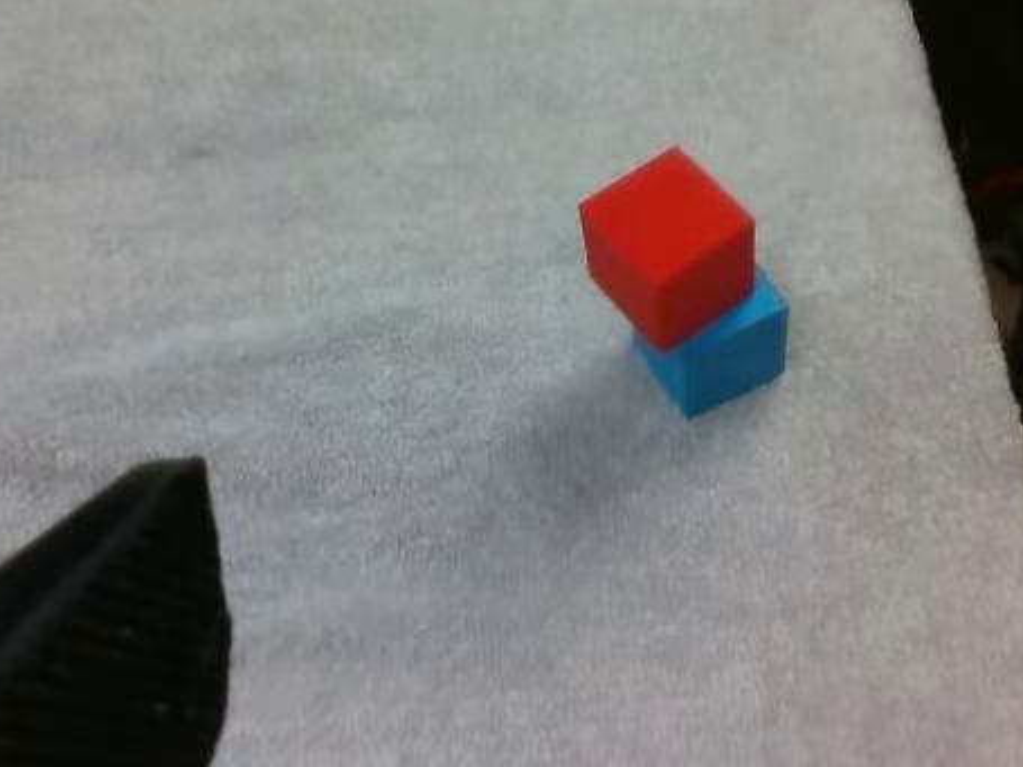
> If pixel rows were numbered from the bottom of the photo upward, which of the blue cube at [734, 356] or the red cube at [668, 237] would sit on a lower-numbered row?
the blue cube
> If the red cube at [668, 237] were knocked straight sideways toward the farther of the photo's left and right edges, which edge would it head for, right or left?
left
